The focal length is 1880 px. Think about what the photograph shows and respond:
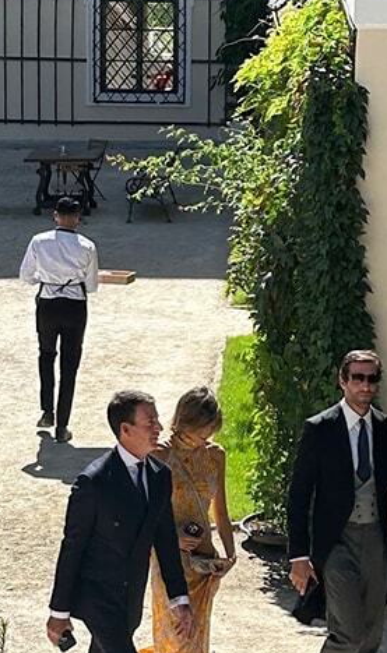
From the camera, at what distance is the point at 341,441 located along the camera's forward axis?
739 centimetres

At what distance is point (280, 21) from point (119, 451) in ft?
18.9

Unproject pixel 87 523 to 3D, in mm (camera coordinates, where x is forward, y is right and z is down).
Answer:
(6838, -385, 717)

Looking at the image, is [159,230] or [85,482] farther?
[159,230]

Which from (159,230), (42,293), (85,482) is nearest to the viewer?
(85,482)

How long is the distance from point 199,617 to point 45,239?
4.52 metres

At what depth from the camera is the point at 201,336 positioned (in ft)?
46.8

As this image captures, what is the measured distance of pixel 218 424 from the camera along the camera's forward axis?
7441mm

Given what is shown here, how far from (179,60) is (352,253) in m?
15.0

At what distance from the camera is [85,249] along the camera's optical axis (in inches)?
455

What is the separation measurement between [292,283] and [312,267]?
0.87ft

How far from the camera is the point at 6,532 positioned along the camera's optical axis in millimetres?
10141

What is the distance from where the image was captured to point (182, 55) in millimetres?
24083

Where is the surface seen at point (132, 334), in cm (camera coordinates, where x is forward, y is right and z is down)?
(1434, -47, 6)

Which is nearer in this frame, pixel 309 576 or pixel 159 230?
pixel 309 576

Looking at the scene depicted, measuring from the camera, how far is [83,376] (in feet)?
43.3

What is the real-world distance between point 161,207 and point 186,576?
41.3ft

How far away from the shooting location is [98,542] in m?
6.88

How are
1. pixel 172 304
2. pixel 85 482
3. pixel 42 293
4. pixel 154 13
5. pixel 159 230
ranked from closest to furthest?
pixel 85 482 < pixel 42 293 < pixel 172 304 < pixel 159 230 < pixel 154 13

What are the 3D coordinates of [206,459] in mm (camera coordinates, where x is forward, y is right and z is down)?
(7456, 50, 528)

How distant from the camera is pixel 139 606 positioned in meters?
6.98

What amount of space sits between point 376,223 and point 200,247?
8.33 meters
